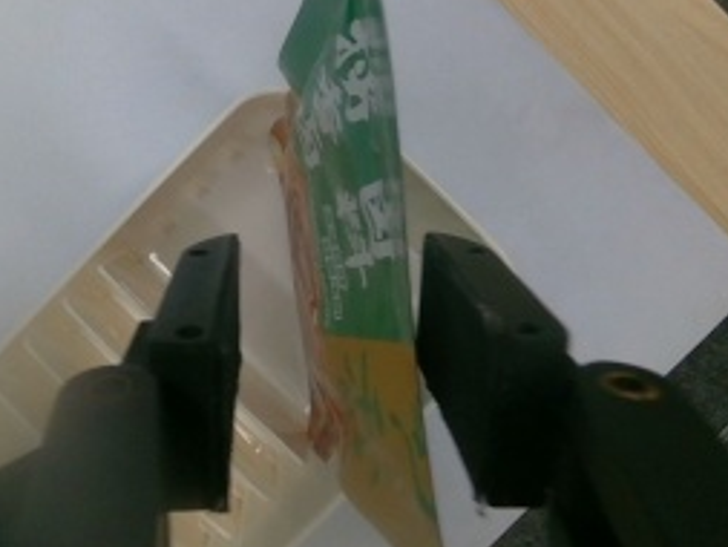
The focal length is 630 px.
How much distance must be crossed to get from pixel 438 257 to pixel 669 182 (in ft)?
0.962

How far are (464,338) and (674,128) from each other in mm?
333

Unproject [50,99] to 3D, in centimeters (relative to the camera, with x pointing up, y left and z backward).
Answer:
(9.1, 16.4, -30.5)

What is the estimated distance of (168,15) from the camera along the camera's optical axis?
310 millimetres

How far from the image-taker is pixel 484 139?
1.110 ft

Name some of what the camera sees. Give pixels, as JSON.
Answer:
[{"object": "green snack packet", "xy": [346, 211]}]

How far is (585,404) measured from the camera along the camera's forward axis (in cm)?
7.2

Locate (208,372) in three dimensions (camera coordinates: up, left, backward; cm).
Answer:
(-1.2, 2.0, -7.7)

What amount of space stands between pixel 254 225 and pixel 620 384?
26.4 centimetres

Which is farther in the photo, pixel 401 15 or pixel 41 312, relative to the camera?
pixel 401 15

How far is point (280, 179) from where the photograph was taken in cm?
31.6

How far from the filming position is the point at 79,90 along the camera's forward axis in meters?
0.307

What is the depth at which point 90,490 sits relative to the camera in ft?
0.179

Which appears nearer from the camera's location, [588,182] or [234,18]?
[234,18]

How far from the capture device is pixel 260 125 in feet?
1.035

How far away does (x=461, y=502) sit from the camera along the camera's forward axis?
1.159ft

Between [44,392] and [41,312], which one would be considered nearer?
[41,312]

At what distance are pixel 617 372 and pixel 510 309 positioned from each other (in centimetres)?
1.4
